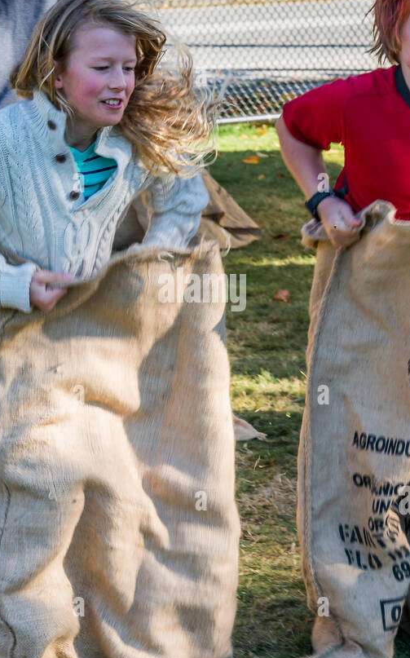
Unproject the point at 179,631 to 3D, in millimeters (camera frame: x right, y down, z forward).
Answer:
(-63, 755, 3131)

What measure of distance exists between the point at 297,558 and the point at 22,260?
158cm

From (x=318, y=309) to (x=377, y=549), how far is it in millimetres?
634

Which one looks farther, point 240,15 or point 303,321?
point 240,15

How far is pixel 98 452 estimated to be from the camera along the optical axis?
2.93 meters

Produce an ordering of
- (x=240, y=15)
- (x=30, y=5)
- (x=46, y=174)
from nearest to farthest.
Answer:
(x=46, y=174) → (x=30, y=5) → (x=240, y=15)

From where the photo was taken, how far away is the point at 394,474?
124 inches

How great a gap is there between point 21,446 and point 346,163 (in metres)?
1.08

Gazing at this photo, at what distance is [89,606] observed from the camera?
10.1 feet

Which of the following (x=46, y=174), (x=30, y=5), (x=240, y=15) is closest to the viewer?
(x=46, y=174)

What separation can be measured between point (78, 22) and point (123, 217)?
48 centimetres

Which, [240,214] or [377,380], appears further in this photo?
[240,214]

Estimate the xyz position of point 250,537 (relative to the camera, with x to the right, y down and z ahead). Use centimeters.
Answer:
(15, 69, 412)

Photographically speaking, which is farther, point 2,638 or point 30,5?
point 30,5

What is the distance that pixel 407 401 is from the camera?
10.3ft

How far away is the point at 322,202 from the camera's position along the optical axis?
3124mm

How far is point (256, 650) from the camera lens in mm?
3407

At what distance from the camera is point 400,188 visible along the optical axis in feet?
9.99

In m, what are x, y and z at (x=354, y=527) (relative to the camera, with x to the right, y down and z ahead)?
(0.39, 0.51, 3.24)

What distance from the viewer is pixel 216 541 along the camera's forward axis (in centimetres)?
311

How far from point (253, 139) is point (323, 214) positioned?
741 centimetres

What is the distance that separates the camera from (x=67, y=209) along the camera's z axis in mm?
2847

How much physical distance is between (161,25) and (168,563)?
4.23ft
